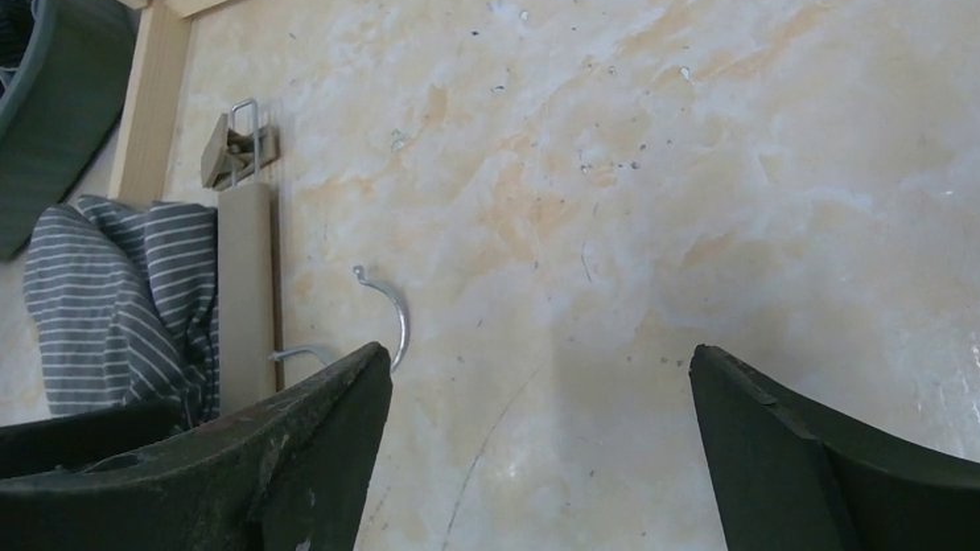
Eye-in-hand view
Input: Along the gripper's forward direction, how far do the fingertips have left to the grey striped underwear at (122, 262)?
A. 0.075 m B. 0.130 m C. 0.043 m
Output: B
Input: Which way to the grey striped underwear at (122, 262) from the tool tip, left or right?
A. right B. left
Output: B
